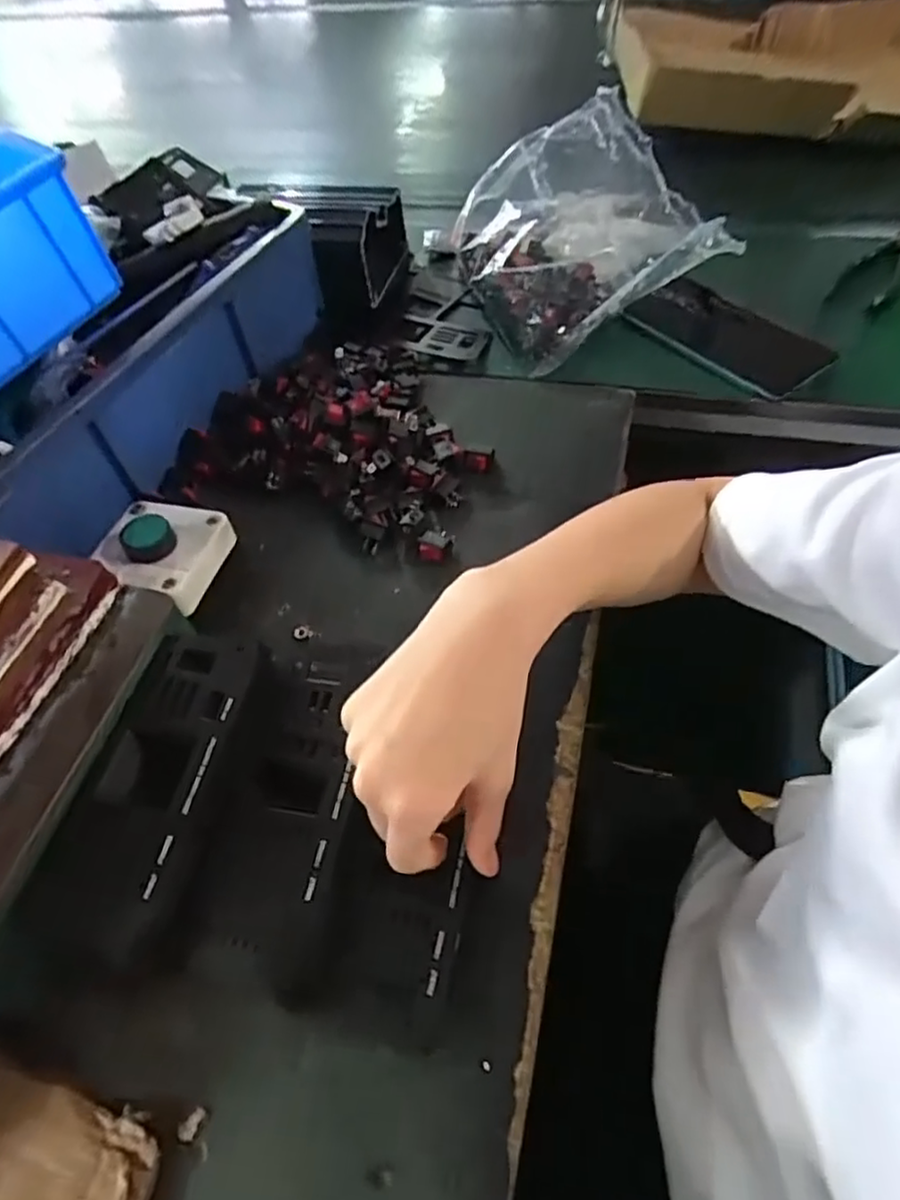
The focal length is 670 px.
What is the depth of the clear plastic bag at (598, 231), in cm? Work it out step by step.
Endpoints: (509, 352), (723, 218)
Physical size ≈ 21.7 cm
Size in the image = √((723 - 509)² + (352 - 218)²) = 252 px
Depth = focal length · physical size / size in the image = 670 · 21.7 / 252 = 57.7 cm
